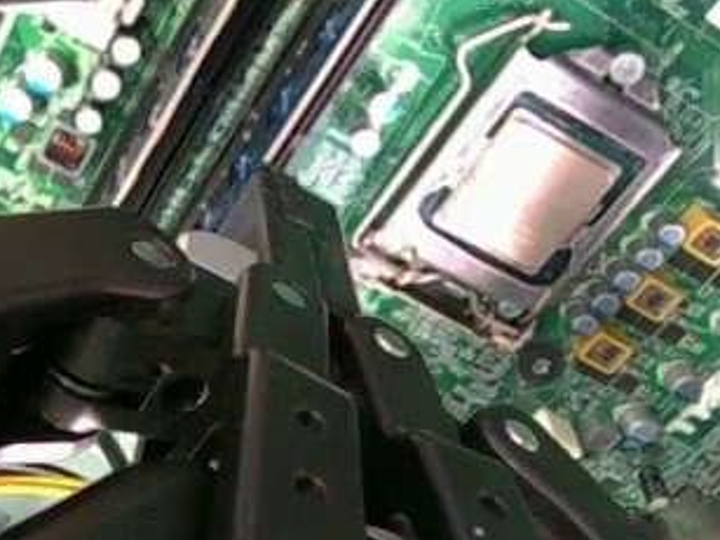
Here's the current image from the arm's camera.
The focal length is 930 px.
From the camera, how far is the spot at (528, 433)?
The camera is separated from the spot at (528, 433) by 13.1 cm.
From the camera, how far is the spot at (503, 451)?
The camera is separated from the spot at (503, 451) by 12.2 cm.
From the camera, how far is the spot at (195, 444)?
The camera is separated from the spot at (195, 444) by 10.0 cm.
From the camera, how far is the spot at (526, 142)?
The camera is separated from the spot at (526, 142) by 21.3 cm.
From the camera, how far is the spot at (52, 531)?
The camera is separated from the spot at (52, 531) by 7.3 cm.
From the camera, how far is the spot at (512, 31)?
The camera is separated from the spot at (512, 31) by 20.5 cm.
